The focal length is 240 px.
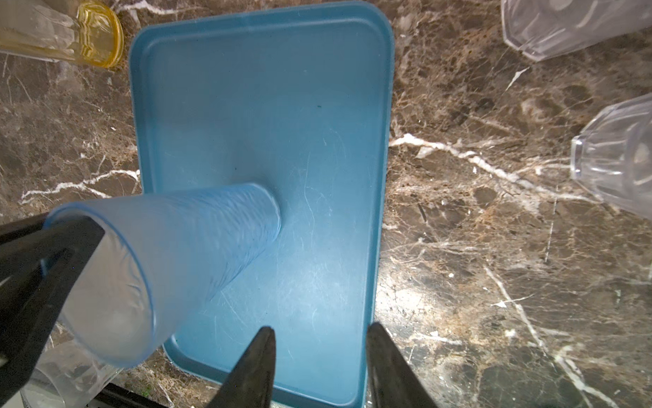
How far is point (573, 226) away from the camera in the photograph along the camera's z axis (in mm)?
185

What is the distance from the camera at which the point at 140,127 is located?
0.845ft

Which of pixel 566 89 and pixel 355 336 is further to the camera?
pixel 355 336

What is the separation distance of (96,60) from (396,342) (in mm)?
417

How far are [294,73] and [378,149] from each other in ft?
0.32

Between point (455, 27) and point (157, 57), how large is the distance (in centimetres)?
28.2

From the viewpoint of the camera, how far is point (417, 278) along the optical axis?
0.22 metres

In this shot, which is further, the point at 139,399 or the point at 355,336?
the point at 139,399

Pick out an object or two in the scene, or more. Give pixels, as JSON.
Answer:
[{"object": "blue glass", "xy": [188, 242]}]

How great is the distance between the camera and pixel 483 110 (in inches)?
7.30

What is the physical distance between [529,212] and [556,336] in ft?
0.34

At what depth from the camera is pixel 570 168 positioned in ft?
0.59

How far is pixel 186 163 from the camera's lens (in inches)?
10.14

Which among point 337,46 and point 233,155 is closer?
point 337,46

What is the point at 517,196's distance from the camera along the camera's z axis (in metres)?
0.19

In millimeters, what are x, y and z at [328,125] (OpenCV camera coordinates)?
(2, -66, 212)

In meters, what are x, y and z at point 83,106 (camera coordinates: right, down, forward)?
(-0.303, -0.115, 0.288)

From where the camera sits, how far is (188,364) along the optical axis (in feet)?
1.03
